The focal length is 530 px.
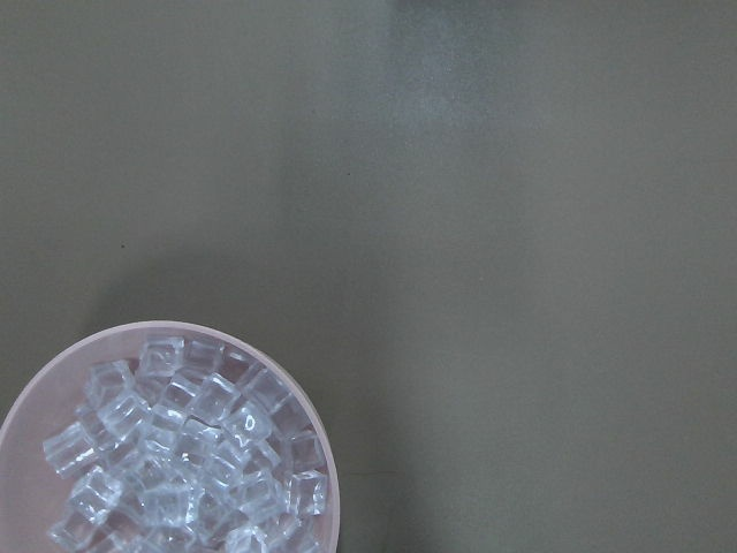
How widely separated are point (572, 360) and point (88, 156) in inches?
15.30

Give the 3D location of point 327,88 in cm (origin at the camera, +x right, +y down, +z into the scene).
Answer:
(-3.1, -13.8, 39.5)

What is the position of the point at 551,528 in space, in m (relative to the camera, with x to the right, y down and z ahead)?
(0.126, 0.176, 0.369)

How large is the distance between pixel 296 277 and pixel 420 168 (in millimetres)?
120

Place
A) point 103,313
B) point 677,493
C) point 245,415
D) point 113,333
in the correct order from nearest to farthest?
point 113,333 < point 245,415 < point 677,493 < point 103,313

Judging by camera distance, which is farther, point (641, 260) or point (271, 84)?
point (271, 84)

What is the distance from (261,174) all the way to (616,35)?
276mm

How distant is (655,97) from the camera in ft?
1.238

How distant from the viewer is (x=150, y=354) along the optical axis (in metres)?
0.331

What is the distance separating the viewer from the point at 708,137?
14.70 inches

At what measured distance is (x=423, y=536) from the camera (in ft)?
1.229

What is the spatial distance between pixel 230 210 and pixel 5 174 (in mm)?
181

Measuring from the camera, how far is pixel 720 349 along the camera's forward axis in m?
0.366

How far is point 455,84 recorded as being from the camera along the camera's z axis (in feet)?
1.274

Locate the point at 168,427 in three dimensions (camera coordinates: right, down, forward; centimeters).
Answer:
(-12.4, 9.5, 32.9)

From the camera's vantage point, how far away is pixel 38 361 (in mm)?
401

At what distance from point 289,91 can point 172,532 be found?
310mm

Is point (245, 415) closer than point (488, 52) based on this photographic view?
Yes

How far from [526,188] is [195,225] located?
0.801 feet

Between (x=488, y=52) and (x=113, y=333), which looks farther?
(x=488, y=52)

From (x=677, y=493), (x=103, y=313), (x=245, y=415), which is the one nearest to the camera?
(x=245, y=415)

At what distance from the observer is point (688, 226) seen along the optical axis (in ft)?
1.219

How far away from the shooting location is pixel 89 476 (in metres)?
0.332
